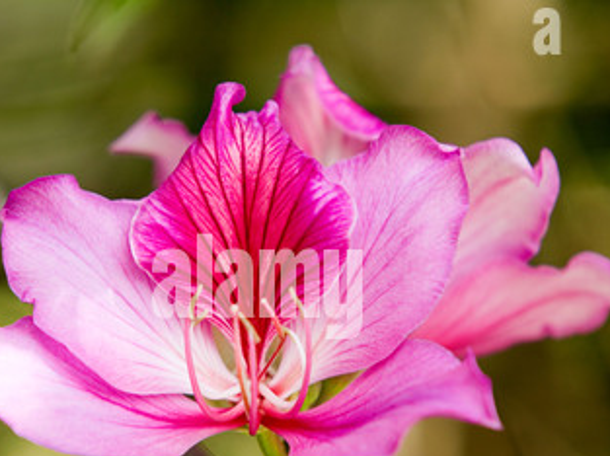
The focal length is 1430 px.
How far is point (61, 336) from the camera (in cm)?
23.1
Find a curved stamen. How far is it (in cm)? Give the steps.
Location: (195, 377)
Endpoints: (199, 285), (215, 419)
Size in the image = √((215 − 199)² + (419 − 285)²) = 135 px
Physical size ≈ 2.3 cm
Distance = focal length × physical size ÷ size in the image = 1430 × 2.3 ÷ 135 = 24.4 cm
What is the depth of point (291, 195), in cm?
23.3
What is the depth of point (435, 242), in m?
0.23
